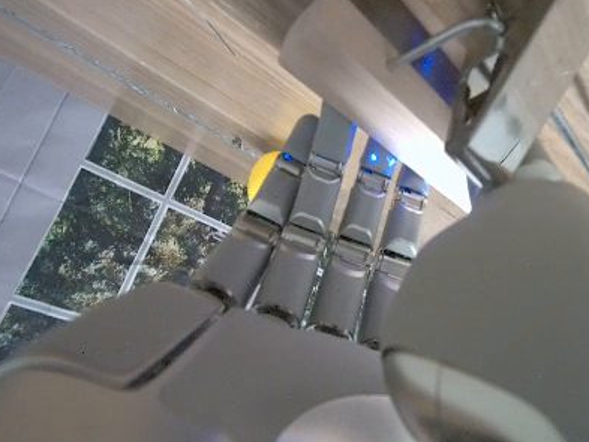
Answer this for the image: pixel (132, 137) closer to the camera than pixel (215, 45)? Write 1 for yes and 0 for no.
0
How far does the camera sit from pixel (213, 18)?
18.0 centimetres.
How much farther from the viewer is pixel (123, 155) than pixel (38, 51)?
17.8 centimetres.
